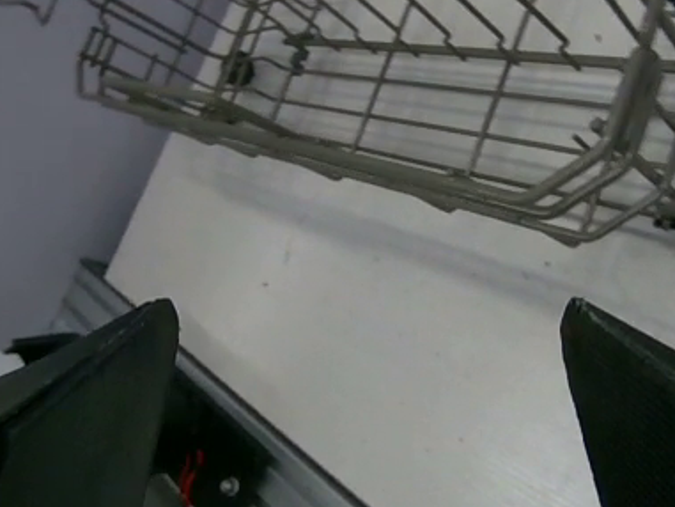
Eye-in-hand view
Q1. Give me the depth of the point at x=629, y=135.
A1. 25.5 cm

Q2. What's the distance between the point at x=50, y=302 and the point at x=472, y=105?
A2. 54.4 cm

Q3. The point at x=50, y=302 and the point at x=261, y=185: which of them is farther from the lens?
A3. The point at x=50, y=302

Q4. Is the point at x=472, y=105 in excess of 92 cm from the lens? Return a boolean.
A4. False

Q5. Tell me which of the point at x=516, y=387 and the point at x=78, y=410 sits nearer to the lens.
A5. The point at x=78, y=410

